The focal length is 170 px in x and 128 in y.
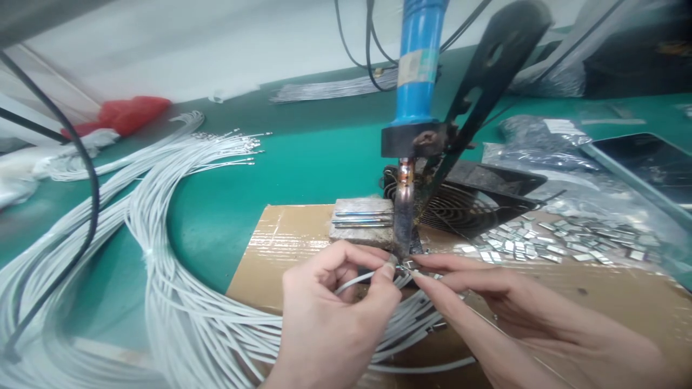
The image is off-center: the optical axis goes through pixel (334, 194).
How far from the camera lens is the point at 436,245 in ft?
0.72

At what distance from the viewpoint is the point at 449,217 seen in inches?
7.44

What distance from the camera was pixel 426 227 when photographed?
235 mm

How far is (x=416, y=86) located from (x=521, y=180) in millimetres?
141

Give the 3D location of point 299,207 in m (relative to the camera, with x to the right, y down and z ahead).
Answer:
(-0.063, 0.030, 0.307)

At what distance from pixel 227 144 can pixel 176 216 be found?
288 millimetres

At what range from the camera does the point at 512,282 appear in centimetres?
9.7

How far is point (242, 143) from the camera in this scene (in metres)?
0.49

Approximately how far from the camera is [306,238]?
26.4 centimetres

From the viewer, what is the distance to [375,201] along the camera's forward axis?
0.22 m

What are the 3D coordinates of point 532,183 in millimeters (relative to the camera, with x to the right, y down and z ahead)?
(162, -12, 140)

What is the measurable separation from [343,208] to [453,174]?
0.12 meters

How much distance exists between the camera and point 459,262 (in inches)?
4.86

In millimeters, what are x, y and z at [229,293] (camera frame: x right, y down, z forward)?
(-142, 178, 233)

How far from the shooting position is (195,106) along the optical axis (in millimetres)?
821
